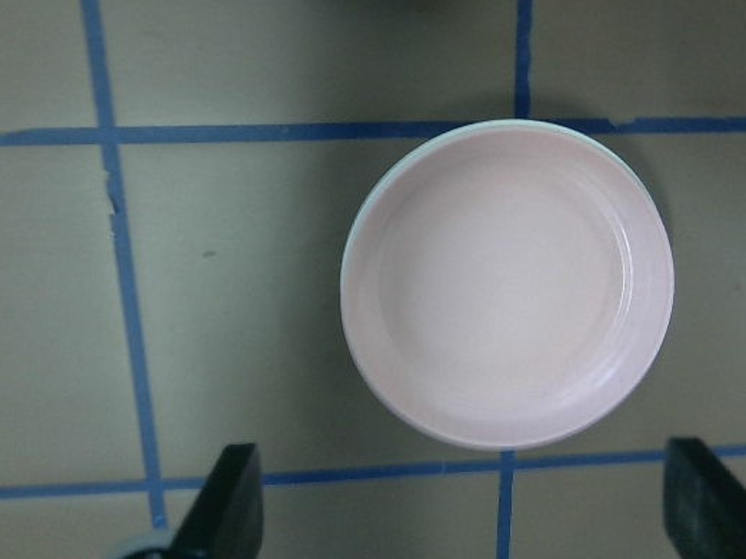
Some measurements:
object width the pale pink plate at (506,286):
20 centimeters
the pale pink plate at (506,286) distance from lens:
42 centimeters
